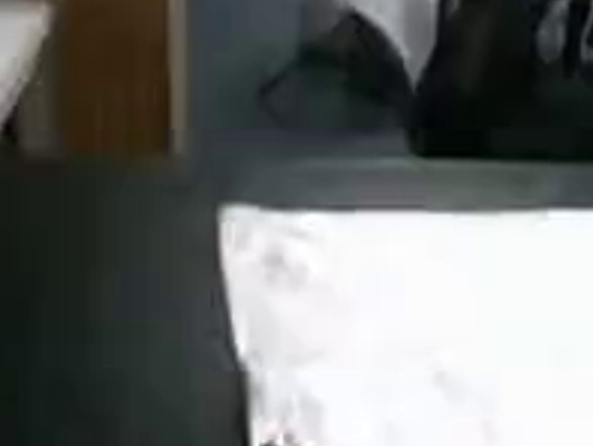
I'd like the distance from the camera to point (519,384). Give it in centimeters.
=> 39.5
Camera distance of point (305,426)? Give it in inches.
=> 14.3
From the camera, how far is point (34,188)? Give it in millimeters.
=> 556
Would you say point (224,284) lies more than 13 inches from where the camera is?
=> yes
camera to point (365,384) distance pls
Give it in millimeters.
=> 391
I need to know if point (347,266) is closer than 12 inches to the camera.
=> no
